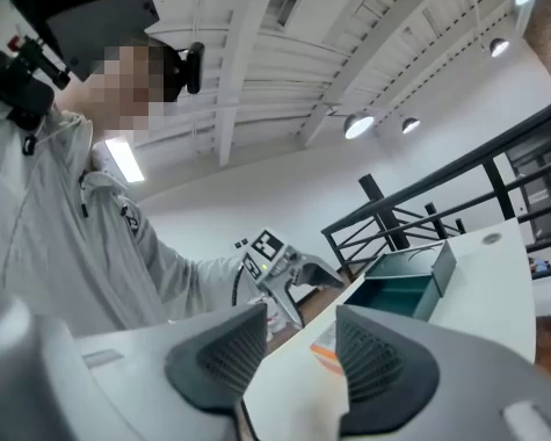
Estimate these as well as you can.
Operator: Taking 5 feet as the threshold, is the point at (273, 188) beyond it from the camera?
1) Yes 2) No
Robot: 1)
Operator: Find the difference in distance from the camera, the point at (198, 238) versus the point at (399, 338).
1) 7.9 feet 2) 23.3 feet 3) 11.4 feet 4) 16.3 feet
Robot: 1)
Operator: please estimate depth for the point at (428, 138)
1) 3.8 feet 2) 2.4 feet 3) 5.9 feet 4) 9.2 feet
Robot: 4)
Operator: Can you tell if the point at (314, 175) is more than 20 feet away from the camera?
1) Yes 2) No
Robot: 2)
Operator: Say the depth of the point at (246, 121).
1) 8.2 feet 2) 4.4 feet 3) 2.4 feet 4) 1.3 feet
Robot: 1)
